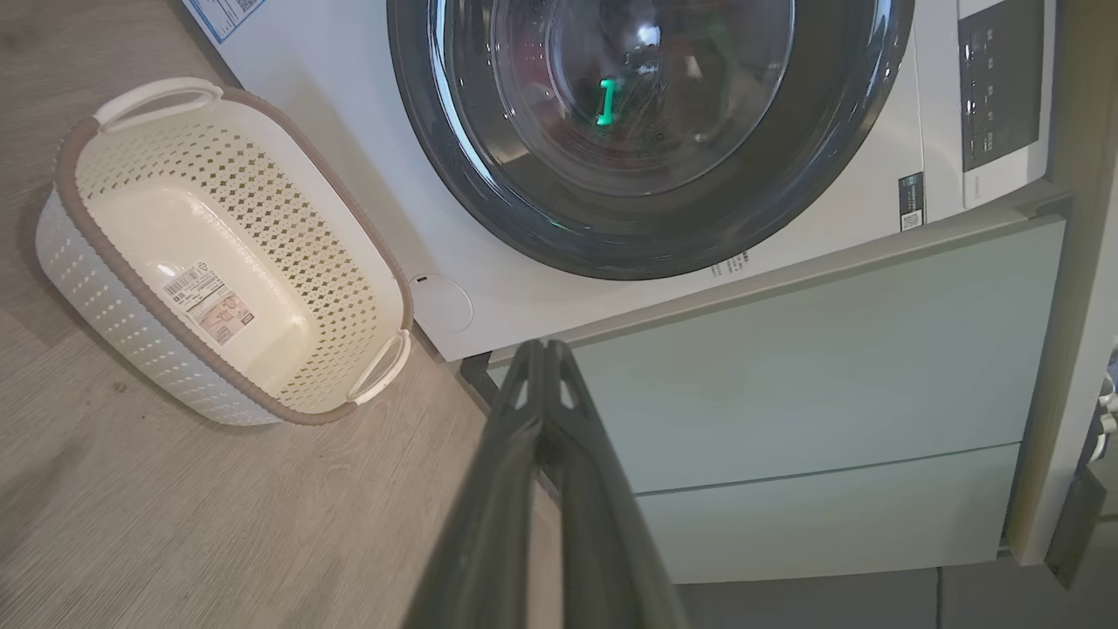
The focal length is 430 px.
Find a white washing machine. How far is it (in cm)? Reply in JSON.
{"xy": [599, 154], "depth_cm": 50.0}
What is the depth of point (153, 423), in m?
0.379
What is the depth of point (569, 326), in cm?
63.9
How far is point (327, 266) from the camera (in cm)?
52.0
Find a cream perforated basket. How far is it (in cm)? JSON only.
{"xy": [215, 259], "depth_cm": 46.5}
